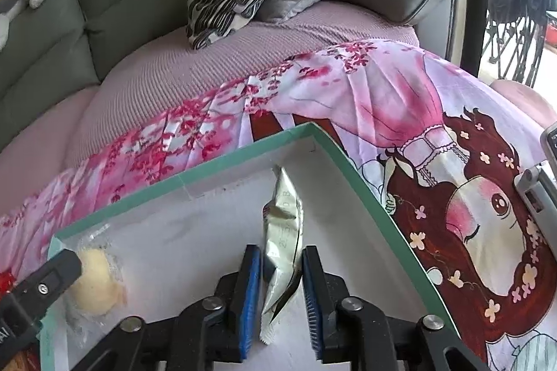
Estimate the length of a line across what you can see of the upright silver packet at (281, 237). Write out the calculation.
Physical span ~ 7.0 cm
Endpoints: (279, 312), (284, 169)
Span in pixels = sqrt((284 - 279)**2 + (312 - 169)**2) = 143 px
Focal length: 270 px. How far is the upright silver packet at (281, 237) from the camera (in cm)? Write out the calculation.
Distance = focal length * physical span / span in pixels = 270 * 7.0 / 143 = 13.2 cm
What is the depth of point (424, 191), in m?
0.18
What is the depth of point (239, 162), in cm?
21.9
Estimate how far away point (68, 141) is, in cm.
49.5
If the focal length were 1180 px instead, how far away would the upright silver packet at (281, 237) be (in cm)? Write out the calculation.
Distance = focal length * physical span / span in pixels = 1180 * 7.0 / 143 = 57.8 cm
